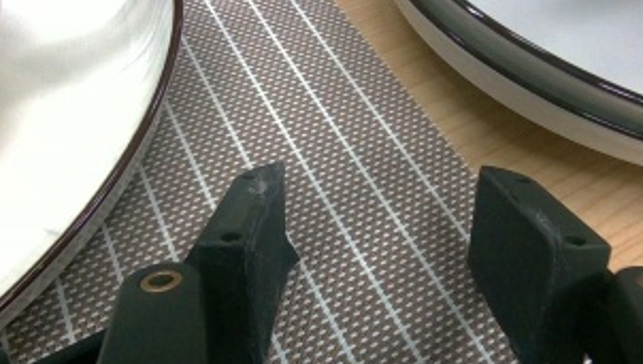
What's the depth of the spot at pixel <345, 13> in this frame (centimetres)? 15.3cm from the camera.
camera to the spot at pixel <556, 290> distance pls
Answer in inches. I'd say 2.5in.
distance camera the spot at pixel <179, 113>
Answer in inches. 5.2in.
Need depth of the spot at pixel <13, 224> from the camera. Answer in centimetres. Maybe 10.6cm.
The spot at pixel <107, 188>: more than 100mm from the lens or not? no
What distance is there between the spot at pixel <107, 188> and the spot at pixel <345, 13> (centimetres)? Approximately 10.2cm.
